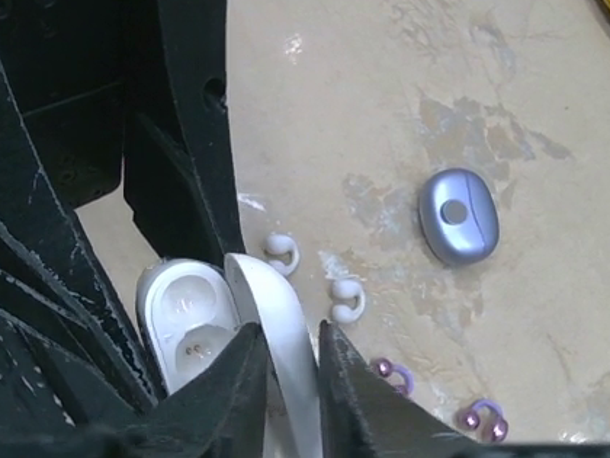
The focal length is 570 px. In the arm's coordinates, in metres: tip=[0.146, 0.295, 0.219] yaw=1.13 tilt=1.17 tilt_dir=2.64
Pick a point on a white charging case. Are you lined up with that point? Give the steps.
White charging case: at (193, 308)
Spot straight below the gripper: (292, 334)
Offset right in the picture: about -0.026 m
Offset up in the picture: about 0.008 m
Picture right, in the arm's axes = (cos(yaw), sin(yaw)) = (cos(1.13), sin(1.13)) = (0.427, 0.904)
Picture up, in the arm's axes = (-sin(yaw), cos(yaw)) = (-0.904, 0.427)
Move = offset right * picture right + offset up * picture up = -0.026 * (0.427, 0.904) + 0.008 * (-0.904, 0.427) = (-0.018, -0.020) m
New position = tip + move = (0.146, 0.295) + (-0.018, -0.020) = (0.128, 0.275) m
Distance to move = sqrt((-0.018)^2 + (-0.020)^2) = 0.027 m
Lined up (within 0.02 m)? 0.027 >= 0.02, so no
